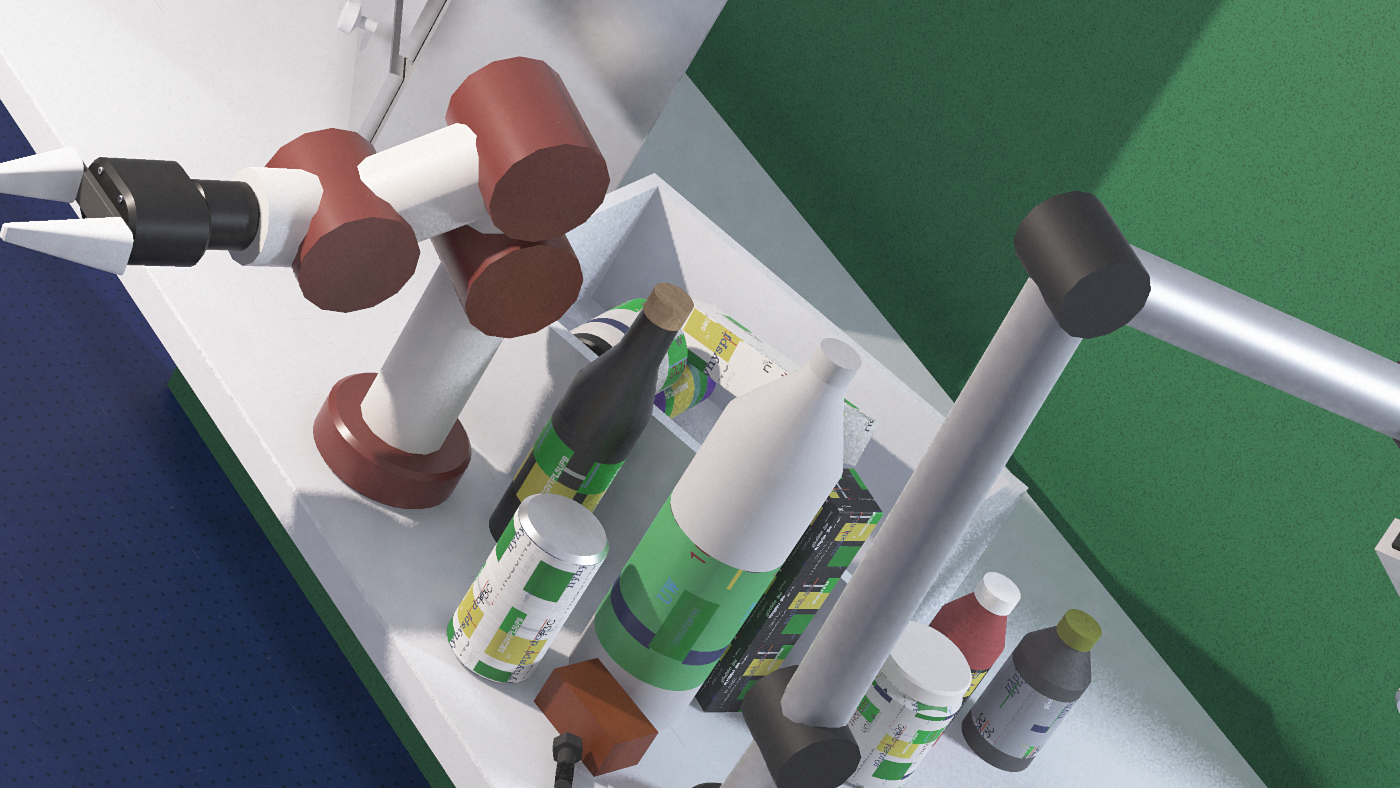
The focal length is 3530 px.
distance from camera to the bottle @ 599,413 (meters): 2.4
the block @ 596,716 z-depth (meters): 2.3
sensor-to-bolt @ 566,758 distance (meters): 2.3
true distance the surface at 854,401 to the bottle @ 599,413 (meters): 0.3
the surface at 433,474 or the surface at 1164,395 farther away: surface at 1164,395
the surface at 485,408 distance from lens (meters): 2.5
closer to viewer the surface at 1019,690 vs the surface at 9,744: surface at 1019,690
